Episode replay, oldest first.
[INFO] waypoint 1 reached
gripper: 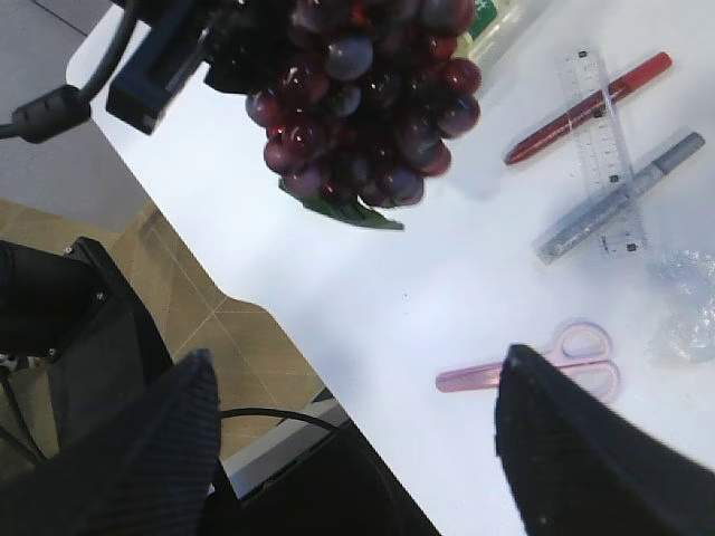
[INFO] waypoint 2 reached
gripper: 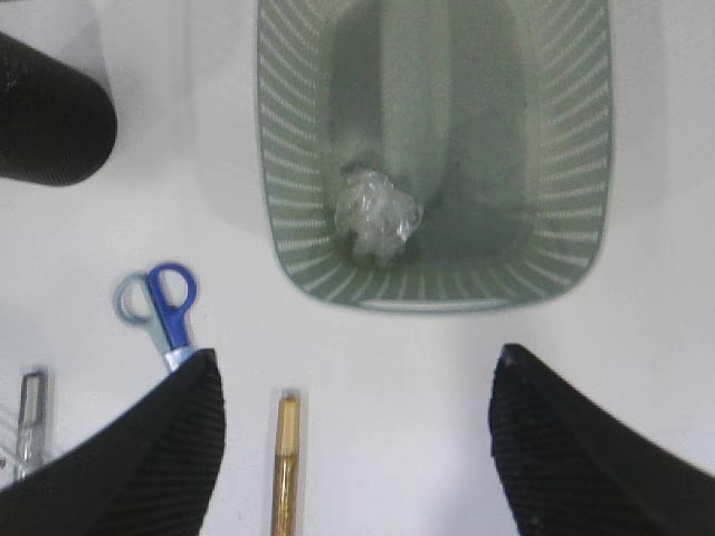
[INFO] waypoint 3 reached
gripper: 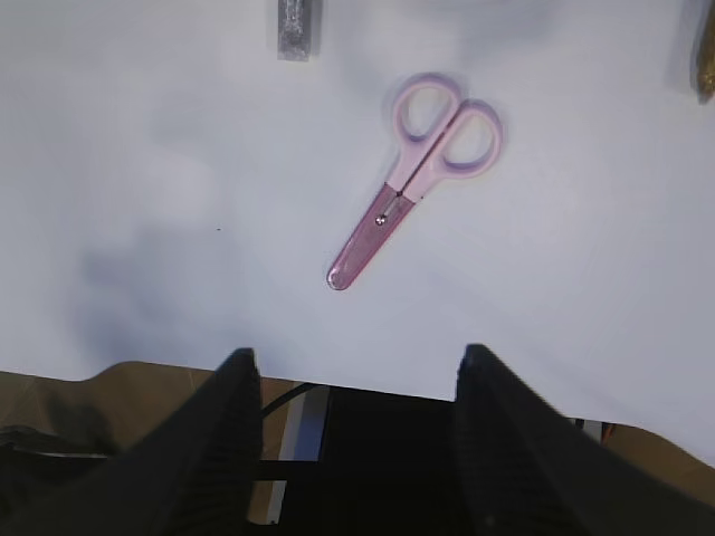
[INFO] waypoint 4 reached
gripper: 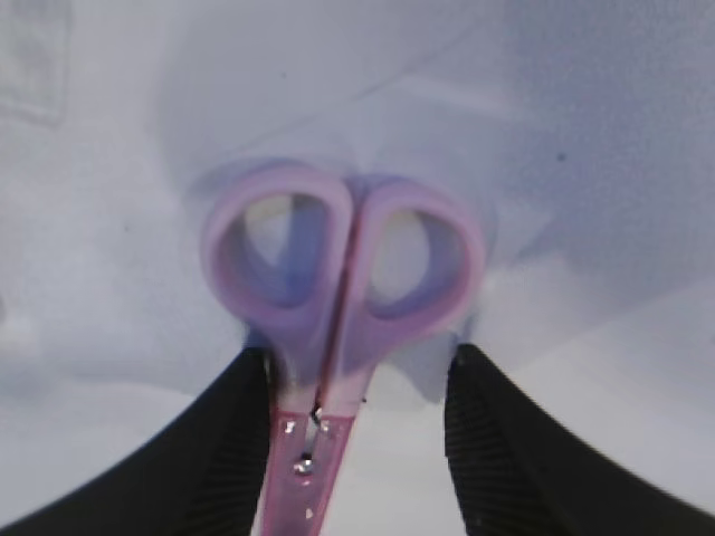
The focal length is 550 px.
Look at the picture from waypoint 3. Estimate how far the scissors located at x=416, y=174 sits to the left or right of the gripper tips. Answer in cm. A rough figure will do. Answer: 3 centimeters right.
